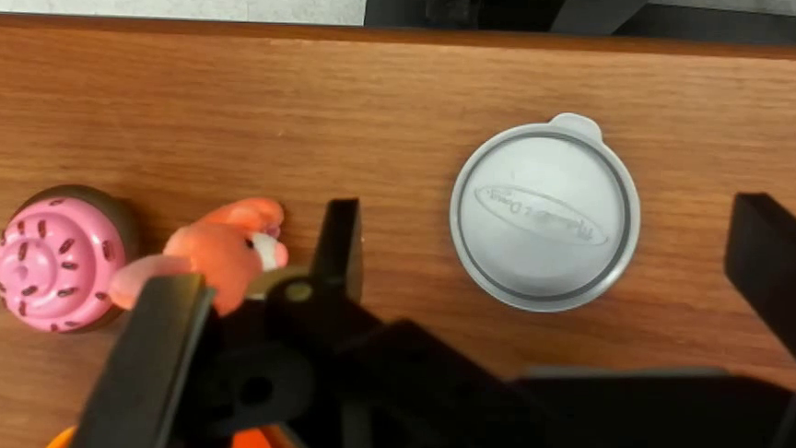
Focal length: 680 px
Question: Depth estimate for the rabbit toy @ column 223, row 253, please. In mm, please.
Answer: 204 mm, roughly.

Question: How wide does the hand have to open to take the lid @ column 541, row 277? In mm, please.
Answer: The lid @ column 541, row 277: about 68 mm.

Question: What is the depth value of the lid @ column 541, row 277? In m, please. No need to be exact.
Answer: Somewhere near 0.25 m.

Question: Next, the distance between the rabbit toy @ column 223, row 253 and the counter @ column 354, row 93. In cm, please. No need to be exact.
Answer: It comes to 8 cm.

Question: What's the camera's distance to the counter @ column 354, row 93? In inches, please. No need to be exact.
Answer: Depth: 10 in.

